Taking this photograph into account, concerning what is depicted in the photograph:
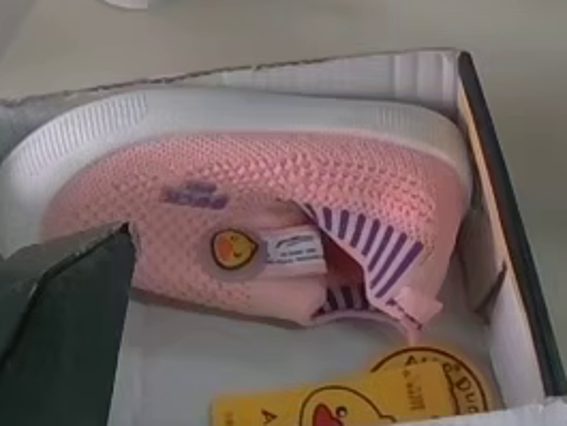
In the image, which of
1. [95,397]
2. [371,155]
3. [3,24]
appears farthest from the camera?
[3,24]

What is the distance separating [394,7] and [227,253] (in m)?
0.16

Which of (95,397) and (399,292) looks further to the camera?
(399,292)

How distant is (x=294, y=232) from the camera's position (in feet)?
0.95

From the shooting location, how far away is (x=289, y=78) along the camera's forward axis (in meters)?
0.28

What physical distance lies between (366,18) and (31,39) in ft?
0.50

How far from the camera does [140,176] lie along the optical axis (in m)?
0.28

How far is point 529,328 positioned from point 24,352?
0.574 ft

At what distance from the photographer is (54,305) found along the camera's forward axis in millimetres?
80

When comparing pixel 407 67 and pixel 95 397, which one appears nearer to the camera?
pixel 95 397

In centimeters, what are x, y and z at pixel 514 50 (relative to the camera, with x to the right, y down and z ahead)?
(10.2, -7.2, 36.4)

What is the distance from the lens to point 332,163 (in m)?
0.27

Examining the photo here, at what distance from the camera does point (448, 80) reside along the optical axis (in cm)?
27.6

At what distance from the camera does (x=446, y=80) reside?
0.905 feet

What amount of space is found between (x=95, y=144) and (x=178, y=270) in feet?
0.16

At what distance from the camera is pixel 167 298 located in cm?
30.2

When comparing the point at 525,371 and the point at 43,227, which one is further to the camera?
the point at 43,227

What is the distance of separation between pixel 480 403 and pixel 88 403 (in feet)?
0.67

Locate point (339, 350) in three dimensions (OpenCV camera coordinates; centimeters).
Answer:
(1.9, 4.7, 28.7)

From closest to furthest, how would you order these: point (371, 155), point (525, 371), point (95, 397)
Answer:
point (95, 397) < point (525, 371) < point (371, 155)

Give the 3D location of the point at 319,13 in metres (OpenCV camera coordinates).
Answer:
(0.017, -0.092, 0.389)

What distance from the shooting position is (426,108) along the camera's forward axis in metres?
0.28

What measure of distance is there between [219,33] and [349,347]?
17.1 centimetres
